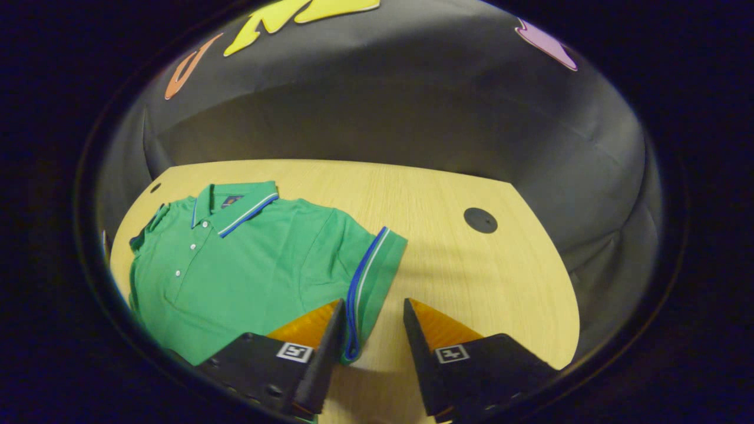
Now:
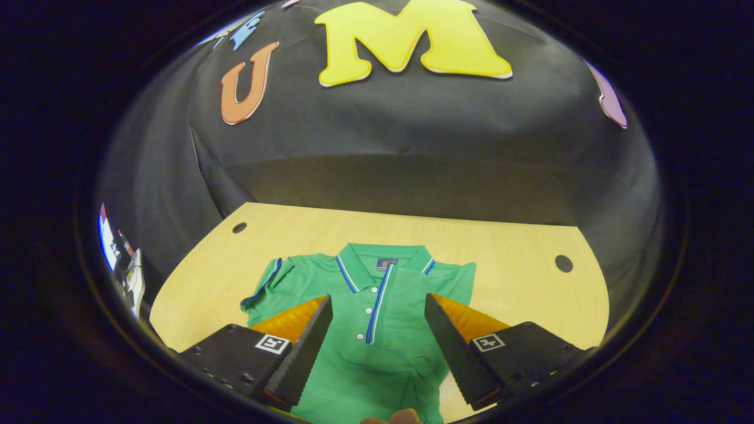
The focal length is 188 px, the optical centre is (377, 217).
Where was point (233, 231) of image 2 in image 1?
[151, 191]
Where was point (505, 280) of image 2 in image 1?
[362, 223]
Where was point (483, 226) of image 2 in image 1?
[362, 164]
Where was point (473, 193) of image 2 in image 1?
[337, 120]
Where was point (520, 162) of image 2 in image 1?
[392, 76]
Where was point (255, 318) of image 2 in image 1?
[140, 258]
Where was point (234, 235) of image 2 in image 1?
[150, 195]
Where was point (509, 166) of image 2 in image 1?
[376, 82]
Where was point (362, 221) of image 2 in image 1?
[238, 166]
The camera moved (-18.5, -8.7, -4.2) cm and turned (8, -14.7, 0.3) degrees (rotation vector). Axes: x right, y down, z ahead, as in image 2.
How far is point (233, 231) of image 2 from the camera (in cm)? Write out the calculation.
In image 1: (151, 191)
Lens distortion: too large to triangulate
Depth by eye ≈ 44.5 cm
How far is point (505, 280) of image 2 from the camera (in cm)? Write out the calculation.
In image 1: (362, 223)
Lens distortion: too large to triangulate
Depth by eye ≈ 25.8 cm
